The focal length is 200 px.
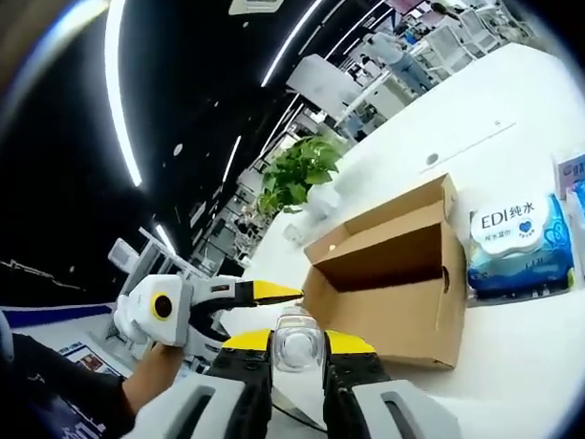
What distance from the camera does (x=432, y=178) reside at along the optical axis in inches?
14.39

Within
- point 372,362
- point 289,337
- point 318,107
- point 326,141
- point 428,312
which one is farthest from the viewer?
point 318,107

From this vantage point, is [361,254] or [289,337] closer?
[289,337]

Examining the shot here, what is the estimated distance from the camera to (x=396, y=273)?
0.29 meters

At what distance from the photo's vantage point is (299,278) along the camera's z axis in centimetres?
65.1

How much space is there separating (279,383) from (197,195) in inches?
205.23

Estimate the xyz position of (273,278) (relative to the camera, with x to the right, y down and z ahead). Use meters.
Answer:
(-0.086, 0.269, 0.888)

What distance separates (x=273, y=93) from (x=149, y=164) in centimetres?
380.9

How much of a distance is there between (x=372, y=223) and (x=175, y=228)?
5.17 metres

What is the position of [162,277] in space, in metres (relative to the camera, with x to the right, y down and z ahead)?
(-0.128, 0.054, 0.163)

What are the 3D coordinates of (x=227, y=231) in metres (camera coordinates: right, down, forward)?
(-1.843, 0.337, 5.561)

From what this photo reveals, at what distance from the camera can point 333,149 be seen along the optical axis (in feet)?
2.25

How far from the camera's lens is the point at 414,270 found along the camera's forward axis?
0.873 ft

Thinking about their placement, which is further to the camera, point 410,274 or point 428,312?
point 410,274

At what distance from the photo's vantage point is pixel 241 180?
5568mm

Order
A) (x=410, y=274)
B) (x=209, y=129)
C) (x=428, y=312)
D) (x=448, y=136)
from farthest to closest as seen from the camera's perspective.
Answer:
(x=209, y=129), (x=448, y=136), (x=410, y=274), (x=428, y=312)

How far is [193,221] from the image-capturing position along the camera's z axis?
5112 mm

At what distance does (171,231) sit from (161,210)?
1.02m

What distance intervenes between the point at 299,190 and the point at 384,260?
417 mm

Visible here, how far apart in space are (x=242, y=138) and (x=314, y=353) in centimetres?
583.9

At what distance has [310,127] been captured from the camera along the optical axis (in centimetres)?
557.9

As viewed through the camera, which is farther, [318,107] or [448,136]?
[318,107]

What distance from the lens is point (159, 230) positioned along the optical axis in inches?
148.95
